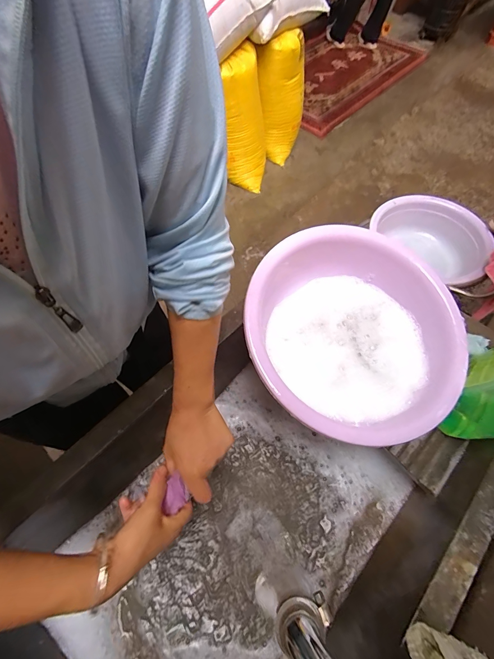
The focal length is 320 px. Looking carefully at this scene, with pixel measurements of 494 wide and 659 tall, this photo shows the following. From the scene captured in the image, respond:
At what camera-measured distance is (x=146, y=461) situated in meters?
0.64

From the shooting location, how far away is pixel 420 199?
101.1cm

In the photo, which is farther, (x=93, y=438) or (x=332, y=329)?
(x=332, y=329)

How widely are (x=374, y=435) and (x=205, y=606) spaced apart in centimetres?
40.8

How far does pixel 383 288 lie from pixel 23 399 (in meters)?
0.57

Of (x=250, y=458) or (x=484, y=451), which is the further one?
(x=250, y=458)

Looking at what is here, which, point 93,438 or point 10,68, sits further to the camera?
point 93,438

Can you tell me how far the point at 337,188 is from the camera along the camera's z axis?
80.25 inches

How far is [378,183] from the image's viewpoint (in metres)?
2.11

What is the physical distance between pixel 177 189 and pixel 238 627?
0.65 m

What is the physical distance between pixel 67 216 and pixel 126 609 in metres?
0.62

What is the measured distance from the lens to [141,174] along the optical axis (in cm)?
22.8

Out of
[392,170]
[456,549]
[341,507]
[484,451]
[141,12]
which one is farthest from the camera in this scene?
[392,170]

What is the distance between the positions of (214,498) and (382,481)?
32.6 centimetres

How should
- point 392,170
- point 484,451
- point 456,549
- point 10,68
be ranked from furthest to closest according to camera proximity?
point 392,170 > point 484,451 > point 456,549 > point 10,68

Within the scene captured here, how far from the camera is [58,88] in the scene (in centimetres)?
15.8

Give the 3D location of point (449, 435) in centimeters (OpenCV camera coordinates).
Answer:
(35.4, 18.5, 55.1)

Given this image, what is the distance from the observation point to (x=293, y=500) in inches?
23.88

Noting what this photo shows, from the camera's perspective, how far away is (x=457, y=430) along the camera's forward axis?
54.3 centimetres

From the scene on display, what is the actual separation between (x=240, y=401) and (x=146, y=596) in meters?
0.36

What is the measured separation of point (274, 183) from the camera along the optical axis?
1.96 metres

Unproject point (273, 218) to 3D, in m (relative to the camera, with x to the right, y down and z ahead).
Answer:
(0.155, -0.664, 1.883)

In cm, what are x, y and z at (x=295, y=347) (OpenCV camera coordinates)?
(8.5, 3.2, 55.4)
